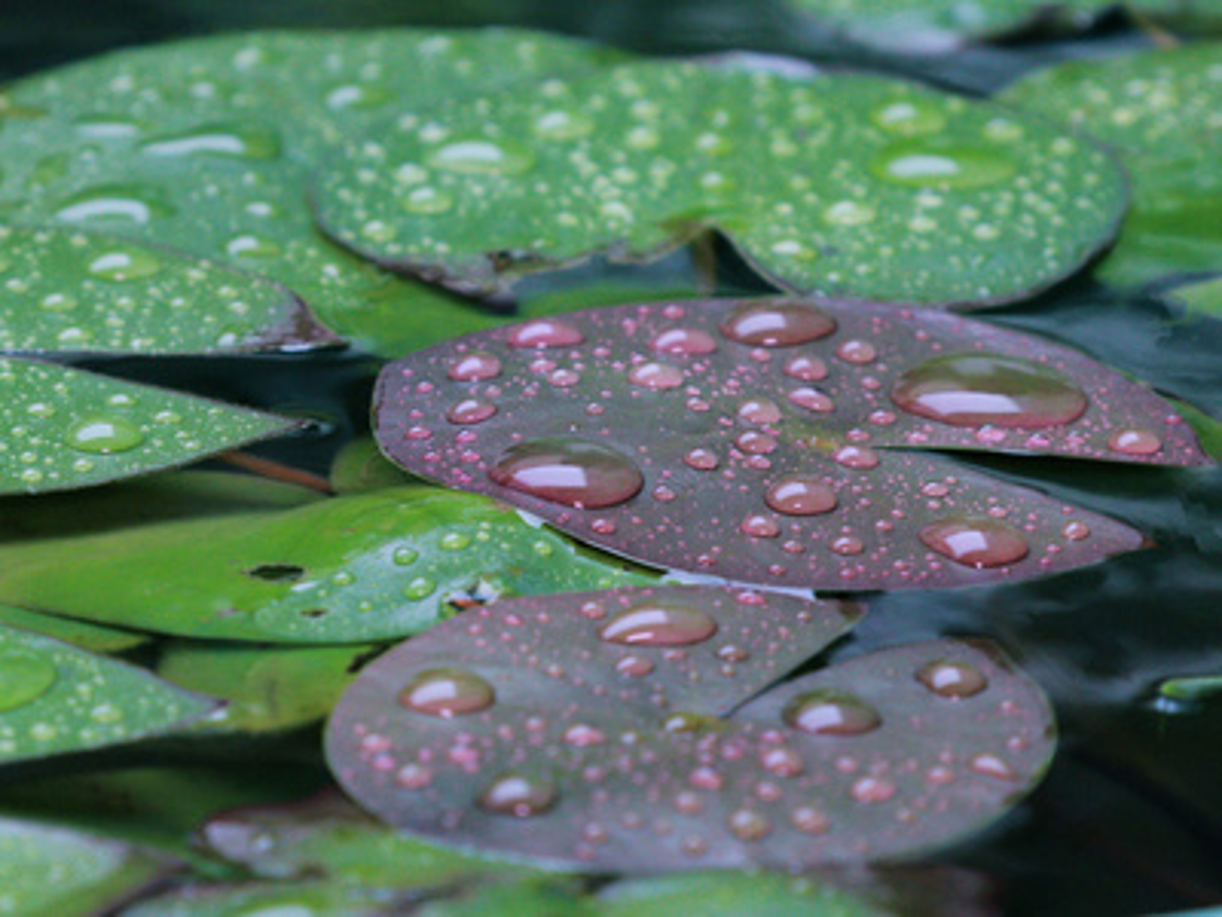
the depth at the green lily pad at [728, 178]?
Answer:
Approximately 27.6 cm.
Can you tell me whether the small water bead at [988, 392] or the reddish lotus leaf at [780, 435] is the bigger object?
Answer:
Looks like the reddish lotus leaf.
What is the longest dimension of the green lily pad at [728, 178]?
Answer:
Estimated 9.2 cm.
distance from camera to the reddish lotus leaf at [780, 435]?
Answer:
I'd estimate 22.4 cm.
